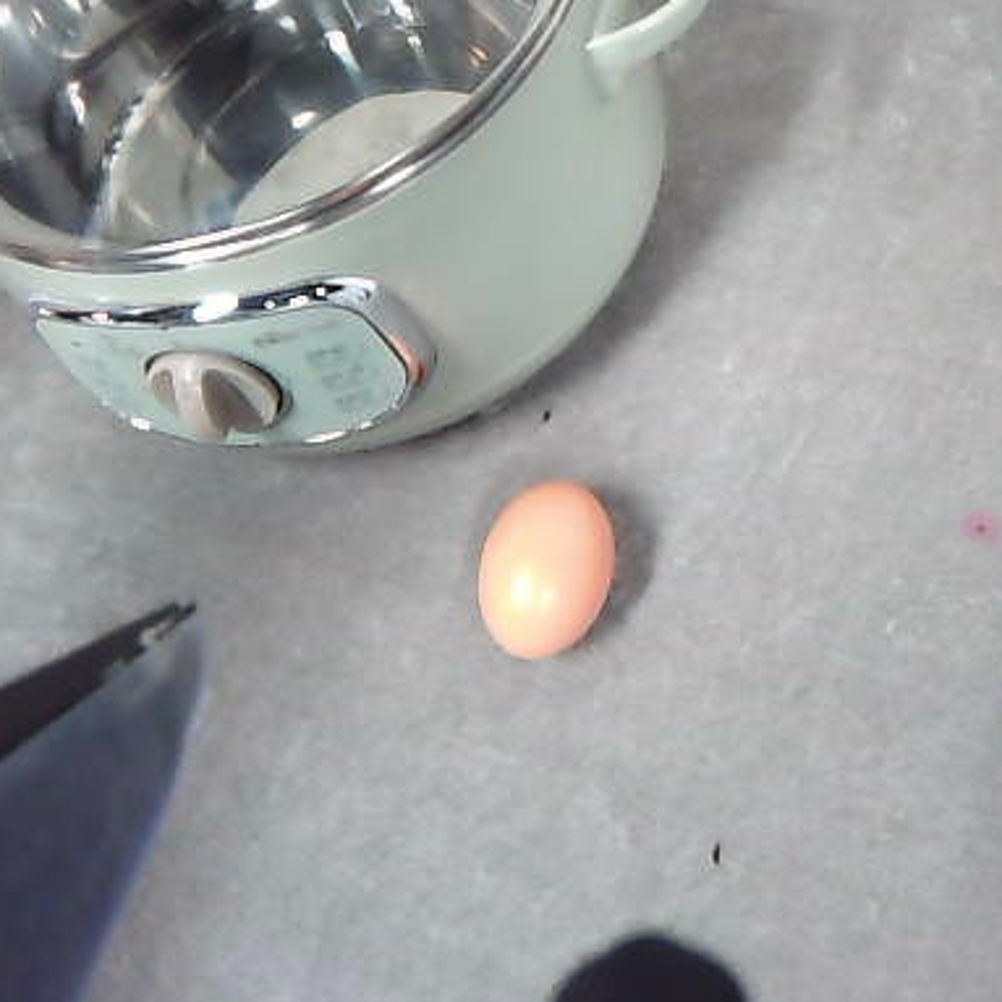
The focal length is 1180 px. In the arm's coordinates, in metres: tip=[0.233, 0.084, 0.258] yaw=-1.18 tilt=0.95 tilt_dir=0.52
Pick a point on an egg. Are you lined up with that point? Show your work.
Egg: pixel (550, 571)
Spot straight below the gripper: (769, 951)
Gap right in the picture ≈ -0.060 m
Gap up in the picture ≈ 0.104 m
Picture right, in the arm's axes = (cos(yaw), sin(yaw)) = (cos(-1.18), sin(-1.18)) = (0.381, -0.925)
Picture up, in the arm's axes = (-sin(yaw), cos(yaw)) = (0.925, 0.381)
Move = gap right × picture right + gap up × picture up = -0.060 × (0.381, -0.925) + 0.104 × (0.925, 0.381) = (0.073, 0.095) m
New position = tip + move = (0.233, 0.084) + (0.073, 0.095) = (0.306, 0.179) m
Length of the move = √(0.073² + 0.095²) = 0.120 m
Lined up (within 0.02 m)? 0.120 ≥ 0.02, so no
